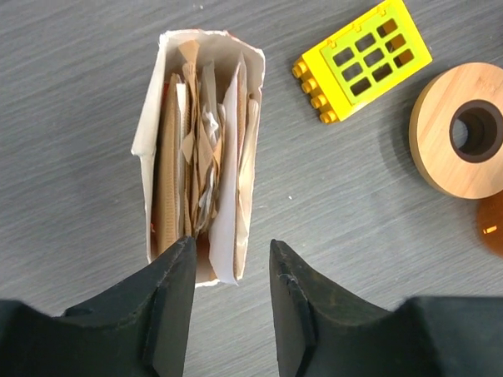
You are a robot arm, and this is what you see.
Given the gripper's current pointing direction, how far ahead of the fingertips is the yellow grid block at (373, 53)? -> 20.6cm.
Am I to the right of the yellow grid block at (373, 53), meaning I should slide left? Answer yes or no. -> No.
